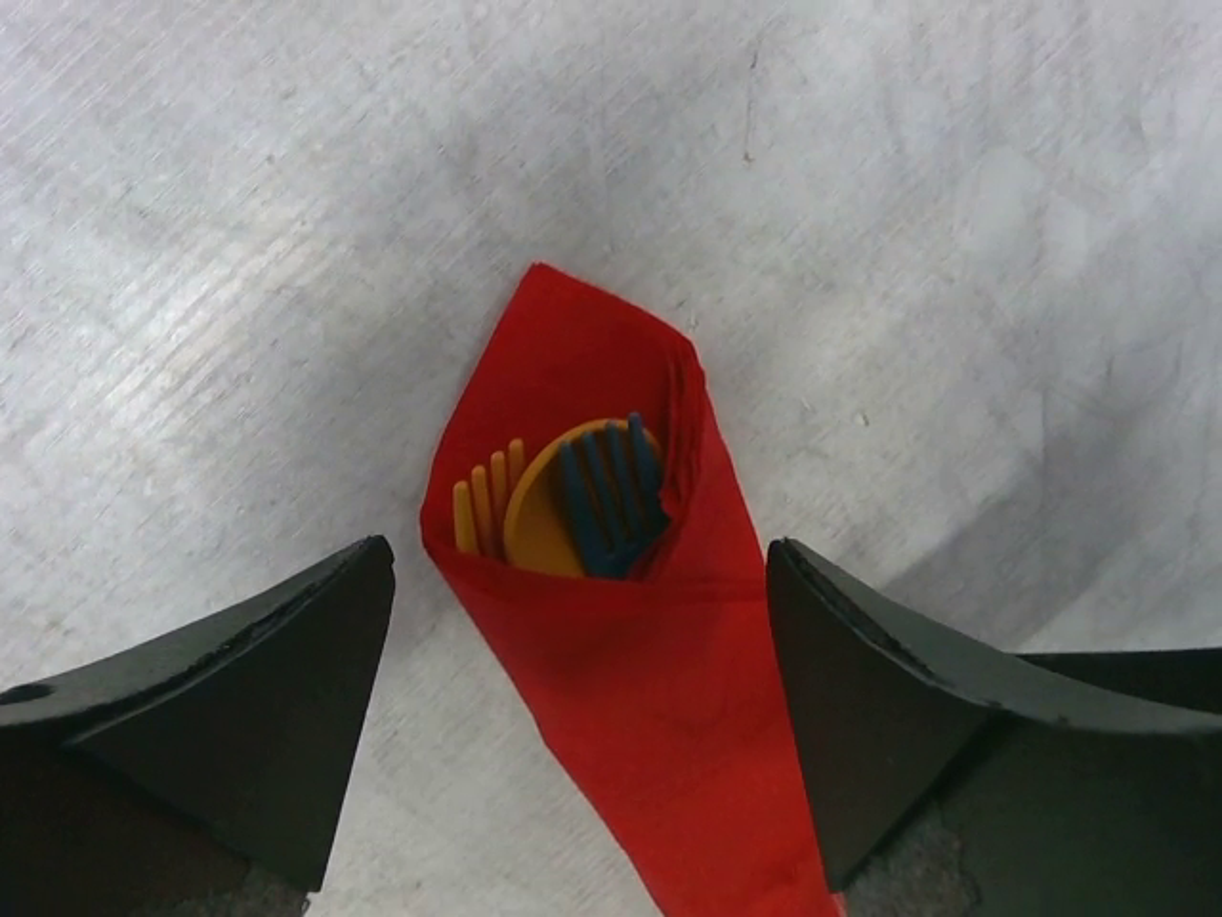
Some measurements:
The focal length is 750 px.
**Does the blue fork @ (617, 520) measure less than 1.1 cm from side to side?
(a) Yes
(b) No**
b

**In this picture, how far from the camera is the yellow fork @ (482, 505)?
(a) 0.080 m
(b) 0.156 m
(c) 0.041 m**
b

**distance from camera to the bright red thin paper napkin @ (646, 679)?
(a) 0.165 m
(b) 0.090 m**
a

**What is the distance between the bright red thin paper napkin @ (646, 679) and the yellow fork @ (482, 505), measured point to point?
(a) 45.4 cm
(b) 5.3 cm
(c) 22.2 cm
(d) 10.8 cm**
b

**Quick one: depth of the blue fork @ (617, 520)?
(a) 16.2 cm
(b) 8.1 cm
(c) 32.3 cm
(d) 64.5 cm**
a

